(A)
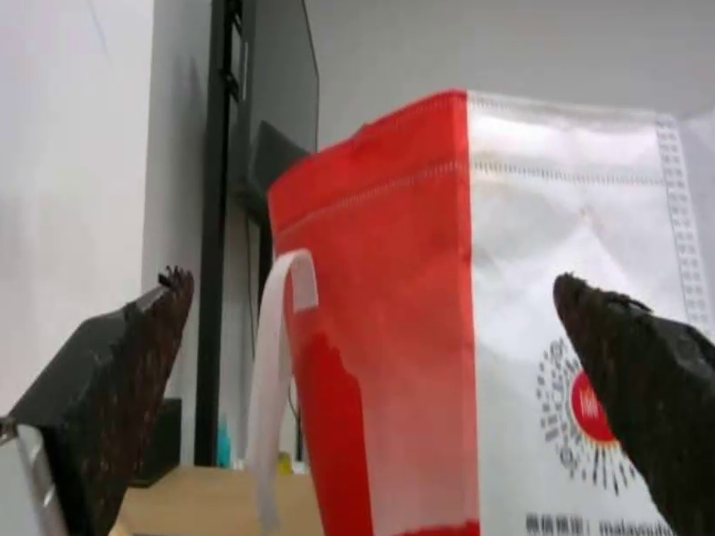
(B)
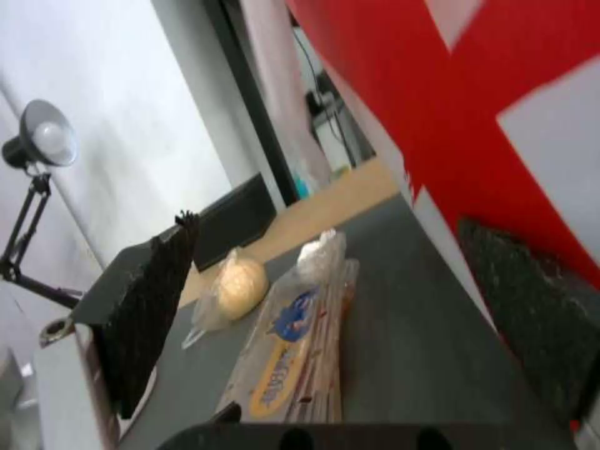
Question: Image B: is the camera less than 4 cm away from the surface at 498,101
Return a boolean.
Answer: false

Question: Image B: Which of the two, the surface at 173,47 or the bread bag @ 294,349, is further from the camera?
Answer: The surface at 173,47 is the more distant one.

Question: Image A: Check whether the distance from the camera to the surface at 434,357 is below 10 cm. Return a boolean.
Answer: false

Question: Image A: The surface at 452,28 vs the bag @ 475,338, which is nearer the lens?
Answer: I'd say the bag @ 475,338.

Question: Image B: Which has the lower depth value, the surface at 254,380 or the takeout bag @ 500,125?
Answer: The closer one is the takeout bag @ 500,125.

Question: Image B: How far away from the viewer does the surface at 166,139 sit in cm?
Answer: Maybe 81.7 cm.

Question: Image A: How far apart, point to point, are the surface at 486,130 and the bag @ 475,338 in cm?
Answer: My estimate is 6.4 cm.

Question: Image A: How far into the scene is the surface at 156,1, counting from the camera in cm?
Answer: It's about 85.9 cm away.

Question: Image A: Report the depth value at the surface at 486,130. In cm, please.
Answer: Close to 17.8 cm.

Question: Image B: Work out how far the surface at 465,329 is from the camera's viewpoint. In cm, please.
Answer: It's roughly 21.5 cm from the lens.

